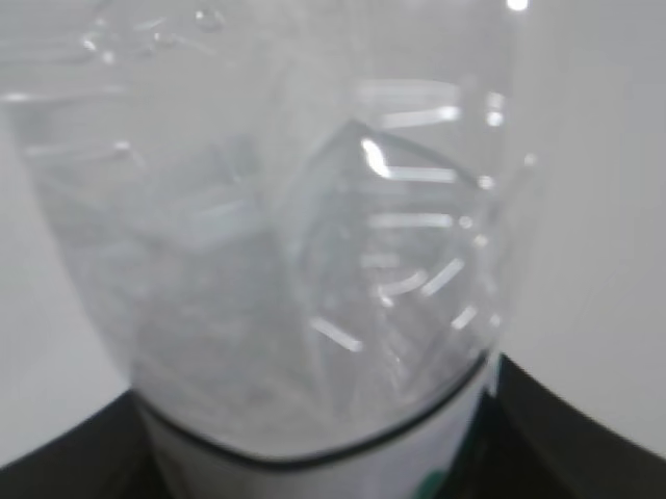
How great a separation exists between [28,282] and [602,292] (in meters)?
0.361

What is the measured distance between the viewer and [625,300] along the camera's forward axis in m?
0.316

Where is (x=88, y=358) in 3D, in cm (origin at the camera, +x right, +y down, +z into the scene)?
(-17.9, 9.3, 37.4)

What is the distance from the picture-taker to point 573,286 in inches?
12.73

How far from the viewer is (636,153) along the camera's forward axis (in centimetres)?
34.6

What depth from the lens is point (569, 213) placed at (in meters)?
0.341

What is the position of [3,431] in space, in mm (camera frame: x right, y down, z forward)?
(-194, 118, 300)

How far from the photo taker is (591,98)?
362mm

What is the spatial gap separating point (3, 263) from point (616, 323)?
0.372m

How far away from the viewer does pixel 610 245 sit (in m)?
0.329

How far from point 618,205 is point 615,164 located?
2.8 centimetres

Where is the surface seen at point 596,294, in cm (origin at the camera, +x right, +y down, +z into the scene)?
(16.2, 4.0, 32.0)

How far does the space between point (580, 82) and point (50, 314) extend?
1.312 feet

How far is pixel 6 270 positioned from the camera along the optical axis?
312mm

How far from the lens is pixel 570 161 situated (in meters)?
0.349

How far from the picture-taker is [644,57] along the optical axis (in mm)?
364
